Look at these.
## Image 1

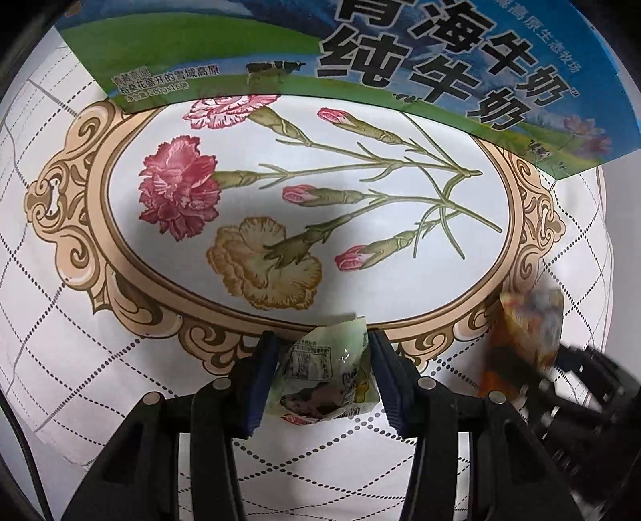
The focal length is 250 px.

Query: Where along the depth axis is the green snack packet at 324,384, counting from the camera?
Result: 10.3 centimeters
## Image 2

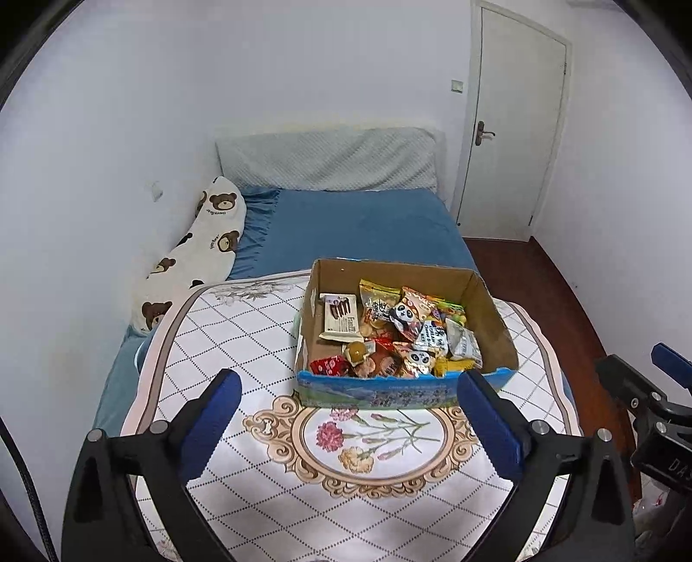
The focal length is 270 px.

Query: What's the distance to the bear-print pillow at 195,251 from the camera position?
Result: 111.8 centimeters
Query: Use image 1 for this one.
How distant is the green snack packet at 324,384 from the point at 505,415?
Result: 7.7 centimeters
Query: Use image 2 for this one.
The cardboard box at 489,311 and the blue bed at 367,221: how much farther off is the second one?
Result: 94.0 centimeters
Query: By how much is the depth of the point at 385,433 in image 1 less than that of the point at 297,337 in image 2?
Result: 34.5 centimeters
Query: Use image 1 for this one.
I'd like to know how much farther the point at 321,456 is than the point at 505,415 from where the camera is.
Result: 6.8 centimeters
